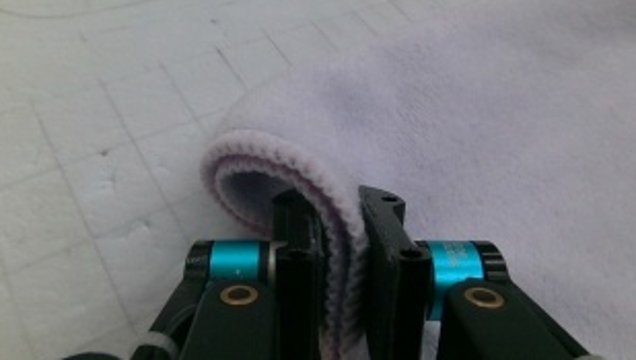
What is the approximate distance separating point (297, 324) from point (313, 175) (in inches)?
1.08

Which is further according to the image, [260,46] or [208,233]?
[260,46]

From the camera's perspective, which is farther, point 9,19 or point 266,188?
point 9,19

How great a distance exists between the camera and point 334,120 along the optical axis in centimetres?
12.9

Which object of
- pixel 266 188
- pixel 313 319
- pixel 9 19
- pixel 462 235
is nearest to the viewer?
pixel 313 319

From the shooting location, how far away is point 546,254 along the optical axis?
12.2 cm

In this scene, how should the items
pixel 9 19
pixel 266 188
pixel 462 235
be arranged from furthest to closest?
pixel 9 19 > pixel 462 235 > pixel 266 188

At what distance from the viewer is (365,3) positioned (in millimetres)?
185

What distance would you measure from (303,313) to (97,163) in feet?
0.250

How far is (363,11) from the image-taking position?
18.2cm

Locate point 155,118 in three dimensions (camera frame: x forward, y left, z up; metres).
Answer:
(0.131, 0.048, 0.018)

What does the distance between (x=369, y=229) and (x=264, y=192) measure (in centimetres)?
2.6

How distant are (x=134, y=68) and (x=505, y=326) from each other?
4.98 inches

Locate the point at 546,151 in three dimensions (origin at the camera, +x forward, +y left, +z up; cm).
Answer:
(15.7, -7.7, 1.0)

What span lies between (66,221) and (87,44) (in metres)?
0.065

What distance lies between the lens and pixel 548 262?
0.120 m

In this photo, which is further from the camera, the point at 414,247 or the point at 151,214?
the point at 151,214

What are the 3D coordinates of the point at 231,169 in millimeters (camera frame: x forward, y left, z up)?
(91, 18, 2)

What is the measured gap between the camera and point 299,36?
0.543ft

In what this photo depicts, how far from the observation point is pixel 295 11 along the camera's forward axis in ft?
0.568

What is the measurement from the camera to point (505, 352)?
59 millimetres

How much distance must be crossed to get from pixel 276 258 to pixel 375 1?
144 millimetres

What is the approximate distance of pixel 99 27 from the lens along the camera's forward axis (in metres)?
0.147
